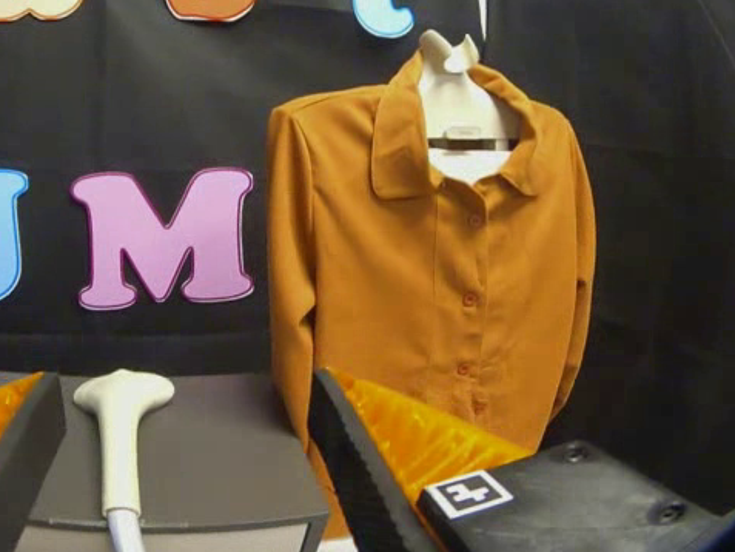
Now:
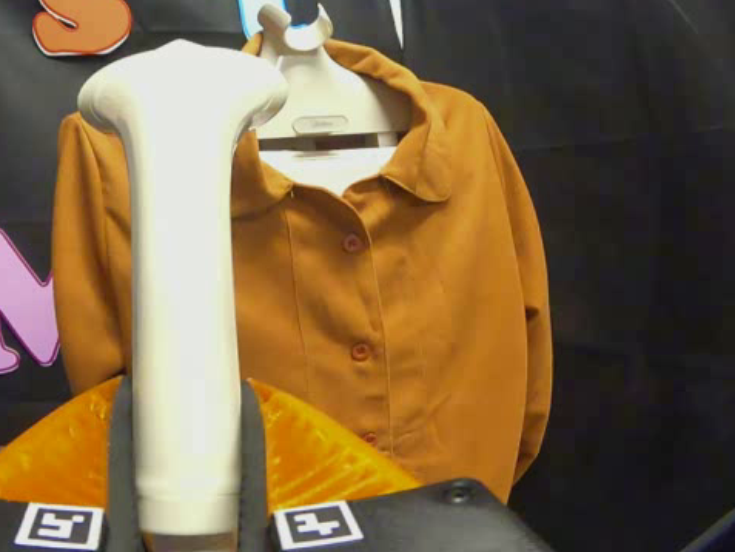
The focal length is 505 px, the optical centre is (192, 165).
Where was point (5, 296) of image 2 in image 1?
[132, 237]
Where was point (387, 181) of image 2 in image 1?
[503, 178]
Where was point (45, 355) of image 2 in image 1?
[160, 292]
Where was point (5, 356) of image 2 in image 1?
[124, 293]
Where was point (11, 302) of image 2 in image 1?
[136, 243]
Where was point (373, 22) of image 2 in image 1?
[462, 9]
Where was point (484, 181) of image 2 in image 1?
[563, 181]
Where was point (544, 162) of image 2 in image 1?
[597, 158]
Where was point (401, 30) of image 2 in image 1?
[485, 19]
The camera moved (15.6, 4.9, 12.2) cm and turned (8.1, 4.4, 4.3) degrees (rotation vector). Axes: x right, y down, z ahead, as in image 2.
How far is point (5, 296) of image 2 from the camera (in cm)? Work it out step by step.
In image 1: (132, 237)
Lens distortion: too large to triangulate
Depth by eye ≈ 84.7 cm
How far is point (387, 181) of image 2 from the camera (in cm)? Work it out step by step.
In image 1: (503, 178)
Lens distortion: too large to triangulate
Depth by eye ≈ 39.4 cm
